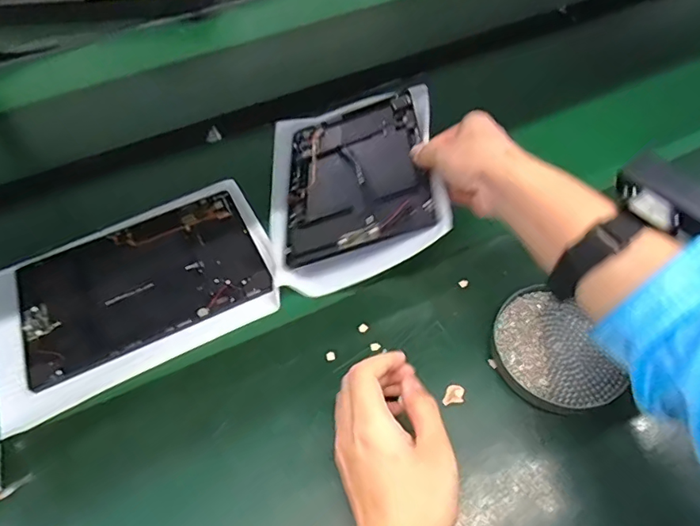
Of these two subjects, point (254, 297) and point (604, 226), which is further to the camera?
point (254, 297)

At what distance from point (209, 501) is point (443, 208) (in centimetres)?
31.2

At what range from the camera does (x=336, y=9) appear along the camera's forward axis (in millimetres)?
1960

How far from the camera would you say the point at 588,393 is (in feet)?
1.363

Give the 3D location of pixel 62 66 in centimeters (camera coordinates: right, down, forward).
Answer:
(-48.7, -33.4, 85.3)

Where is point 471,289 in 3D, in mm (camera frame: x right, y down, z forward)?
(117, 26, 485)

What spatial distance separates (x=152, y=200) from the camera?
2.510ft

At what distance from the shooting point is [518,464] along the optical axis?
395 millimetres

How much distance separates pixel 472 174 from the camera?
16.27 inches

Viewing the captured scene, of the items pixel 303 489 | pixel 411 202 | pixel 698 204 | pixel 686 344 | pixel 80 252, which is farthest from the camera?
pixel 80 252

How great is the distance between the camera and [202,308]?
0.488m

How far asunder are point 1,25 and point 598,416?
1.125 metres

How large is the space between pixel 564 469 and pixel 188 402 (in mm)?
309

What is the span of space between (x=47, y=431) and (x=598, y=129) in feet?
2.677

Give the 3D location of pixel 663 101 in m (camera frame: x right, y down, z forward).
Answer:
(0.453, -0.232, 0.724)

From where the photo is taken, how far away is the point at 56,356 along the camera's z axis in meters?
0.466

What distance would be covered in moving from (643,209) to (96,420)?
0.440 meters

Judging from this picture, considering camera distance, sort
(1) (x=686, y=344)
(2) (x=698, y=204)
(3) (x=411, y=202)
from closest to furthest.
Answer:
1. (1) (x=686, y=344)
2. (2) (x=698, y=204)
3. (3) (x=411, y=202)

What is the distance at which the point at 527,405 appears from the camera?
0.422 metres

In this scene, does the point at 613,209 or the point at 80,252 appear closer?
the point at 613,209

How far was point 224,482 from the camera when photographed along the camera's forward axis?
0.400m

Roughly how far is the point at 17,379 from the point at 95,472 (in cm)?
13.0

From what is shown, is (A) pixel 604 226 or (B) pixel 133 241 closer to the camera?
(A) pixel 604 226
